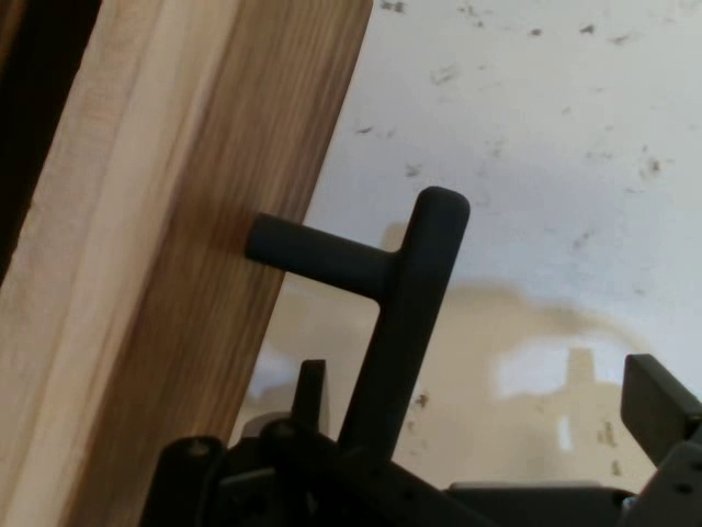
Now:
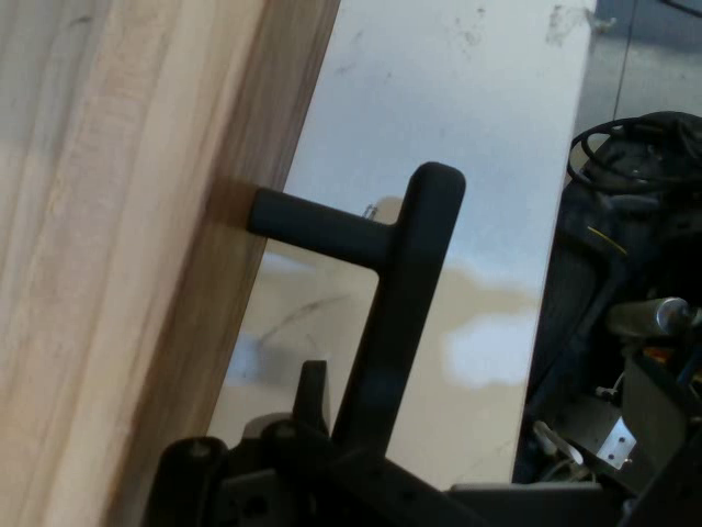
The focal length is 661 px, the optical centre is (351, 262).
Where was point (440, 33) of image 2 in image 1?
out of view
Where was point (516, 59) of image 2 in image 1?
out of view
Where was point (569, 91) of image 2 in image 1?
out of view
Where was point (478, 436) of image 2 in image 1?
out of view
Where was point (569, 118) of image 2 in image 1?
out of view
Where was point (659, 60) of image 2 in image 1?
out of view
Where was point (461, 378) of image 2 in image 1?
out of view
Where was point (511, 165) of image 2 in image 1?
out of view
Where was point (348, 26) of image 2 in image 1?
out of view
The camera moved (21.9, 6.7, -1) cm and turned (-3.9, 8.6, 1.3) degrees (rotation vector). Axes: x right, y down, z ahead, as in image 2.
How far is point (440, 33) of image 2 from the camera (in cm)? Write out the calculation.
Match in image 1: out of view, so can't triangulate
Depth by eye ≈ 25.4 cm
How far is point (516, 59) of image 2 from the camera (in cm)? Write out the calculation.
Match in image 1: out of view, so can't triangulate
Depth by eye ≈ 25.2 cm
